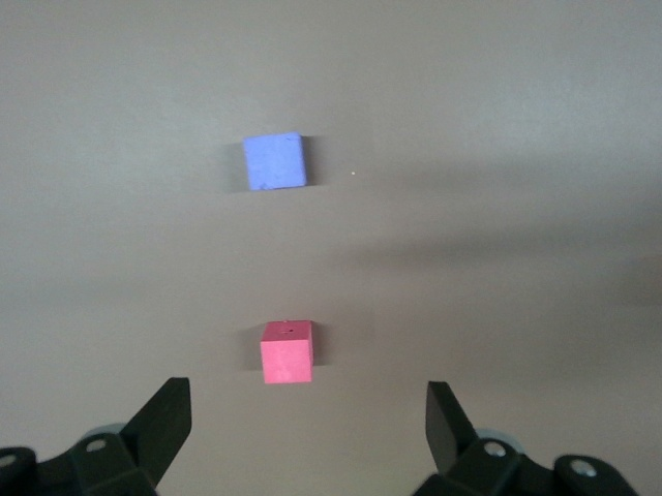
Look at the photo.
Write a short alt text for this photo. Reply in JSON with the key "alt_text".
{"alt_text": "A blue cube and a pink cube on a plain grey surface, with two black gripper fingers at the bottom edge"}
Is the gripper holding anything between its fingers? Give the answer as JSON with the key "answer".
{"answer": "no"}
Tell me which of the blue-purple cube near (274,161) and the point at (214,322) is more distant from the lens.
The point at (214,322).
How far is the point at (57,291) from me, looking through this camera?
53 cm.
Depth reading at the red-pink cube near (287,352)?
50 cm.
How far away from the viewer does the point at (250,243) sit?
52 cm.
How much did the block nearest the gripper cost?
Can't tell from the photo.
